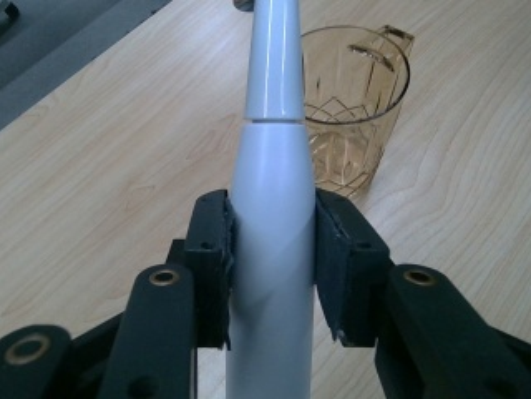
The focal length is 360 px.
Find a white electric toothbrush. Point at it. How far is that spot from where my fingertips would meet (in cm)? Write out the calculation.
Where the fingertips would meet: at (263, 223), depth ≈ 11.4 cm
White electric toothbrush: at (272, 195), depth ≈ 9.1 cm
Ahead = object depth − fingertip depth = 9.1 − 11.4 = -2.3 cm
Right of the fingertips ≈ 0.1 cm
Down from the fingertips ≈ -0.9 cm
Total distance = √(ahead² + right² + down²) = √((-2.3)² + 0.1² + (-0.9)²) = 2.5 cm
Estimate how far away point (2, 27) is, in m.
1.545
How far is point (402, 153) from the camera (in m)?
0.285
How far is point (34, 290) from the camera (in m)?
0.288
